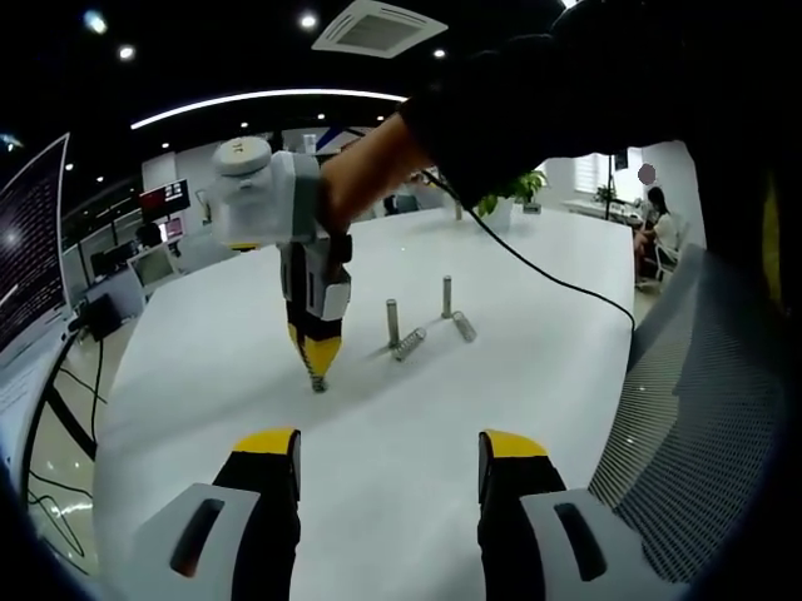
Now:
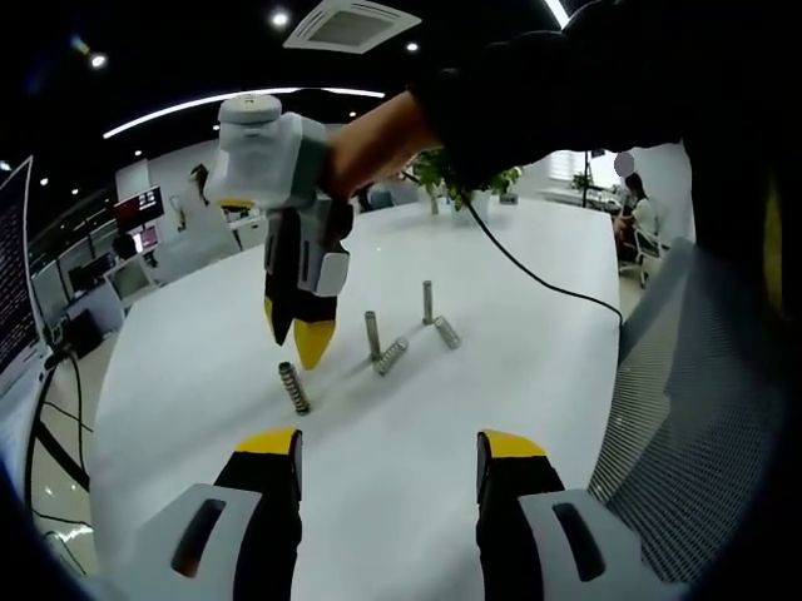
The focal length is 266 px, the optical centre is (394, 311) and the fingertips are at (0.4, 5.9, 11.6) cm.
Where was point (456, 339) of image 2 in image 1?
[473, 333]
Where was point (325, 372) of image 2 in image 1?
[342, 357]
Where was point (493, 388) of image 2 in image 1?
[505, 379]
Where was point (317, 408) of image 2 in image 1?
[332, 389]
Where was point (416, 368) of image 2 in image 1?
[433, 357]
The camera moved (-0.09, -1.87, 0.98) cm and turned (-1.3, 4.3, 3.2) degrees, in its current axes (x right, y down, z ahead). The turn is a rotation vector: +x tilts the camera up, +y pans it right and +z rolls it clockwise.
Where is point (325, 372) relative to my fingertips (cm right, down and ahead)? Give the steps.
Same point in image 1: (342, 357)
Lens distortion: too large to triangulate
Estimated depth ≈ 28.6 cm
Right of the camera ≈ -7.8 cm
Down from the camera ≈ 6.9 cm
Offset = (right, down, depth) - fingertips = (-7.8, 6.9, 28.6) - (0.4, 5.9, 11.6) = (-8.2, 1.0, 17.0) cm
Between the fingers? no
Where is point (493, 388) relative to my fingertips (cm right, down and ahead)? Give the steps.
Same point in image 1: (505, 379)
Lens distortion: small
With the camera's turn undone = (505, 379) rotated by (1.3, -4.3, -3.2) degrees = (485, 365)
Parallax in y = 365 - 388 = -23 px
Pixels from centre = 365 - 311 = 54 px
Depth = (focal length * move down - pixels from centre * move ahead) / parallax = (266 * (-1.87) - 54 * 0.98) / (-23) = (-497.42 - 52.92) / (-23) = -550.34 / (-23) = 23.9 cm
Right of the camera ≈ 9.6 cm
Down from the camera ≈ 7.6 cm
Offset = (right, down, depth) - fingertips = (9.6, 7.6, 23.9) - (0.4, 5.9, 11.6) = (9.2, 1.7, 12.3) cm
Between the fingers? no
